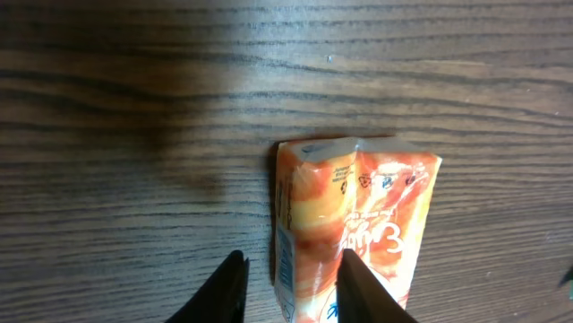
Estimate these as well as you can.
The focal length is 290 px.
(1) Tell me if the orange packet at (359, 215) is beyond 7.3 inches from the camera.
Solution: no
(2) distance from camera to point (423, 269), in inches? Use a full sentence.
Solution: In camera coordinates, point (423, 269) has a depth of 6.2 inches.
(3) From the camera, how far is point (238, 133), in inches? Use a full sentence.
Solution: The camera is separated from point (238, 133) by 4.1 inches.
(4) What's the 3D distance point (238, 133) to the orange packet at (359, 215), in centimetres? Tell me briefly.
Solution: Straight-line distance, point (238, 133) to the orange packet at (359, 215): 5.0 centimetres.
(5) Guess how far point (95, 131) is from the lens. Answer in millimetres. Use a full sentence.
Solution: Along the camera's viewing axis, point (95, 131) is 91 millimetres out.
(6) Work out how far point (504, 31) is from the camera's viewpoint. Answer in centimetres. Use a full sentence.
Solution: Relative to the camera, point (504, 31) sits at a depth of 11.6 centimetres.
